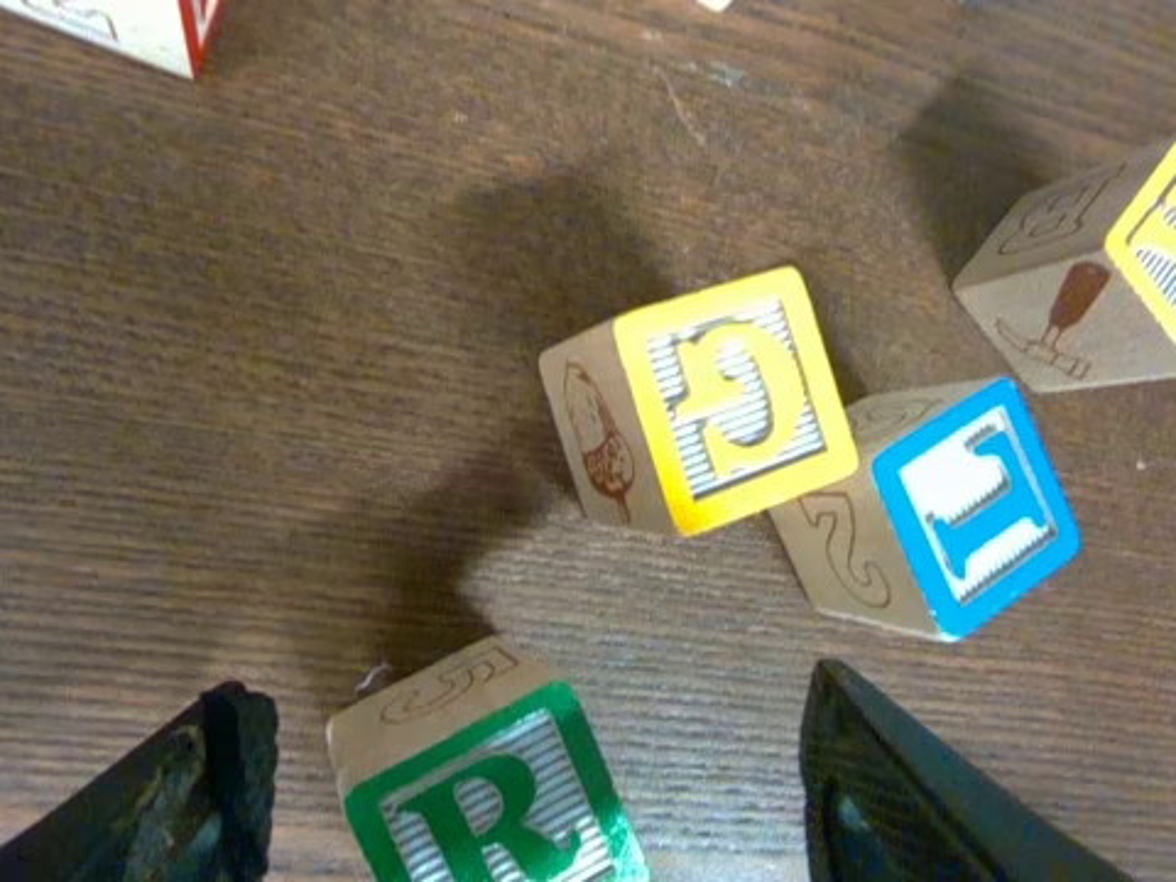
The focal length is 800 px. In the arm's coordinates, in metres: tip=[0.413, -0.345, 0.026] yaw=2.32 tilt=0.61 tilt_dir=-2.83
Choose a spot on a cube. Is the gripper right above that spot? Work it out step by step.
Cube: at (1111, 282)
Spot straight below the gripper: (502, 724)
Offset right in the picture ≈ 0.105 m
Offset up in the picture ≈ 0.065 m
Picture right, in the arm's axes = (cos(yaw), sin(yaw)) = (cos(2.32), sin(2.32)) = (-0.681, 0.732)
Picture up, in the arm's axes = (-sin(yaw), cos(yaw)) = (-0.732, -0.681)
Move = offset right × picture right + offset up × picture up = 0.105 × (-0.681, 0.732) + 0.065 × (-0.732, -0.681) = (-0.119, 0.033) m
New position = tip + move = (0.413, -0.345) + (-0.119, 0.033) = (0.294, -0.312) m
Length of the move = √((-0.119)² + 0.033²) = 0.123 m
Lined up (within 0.02 m)? 0.123 ≥ 0.02, so no
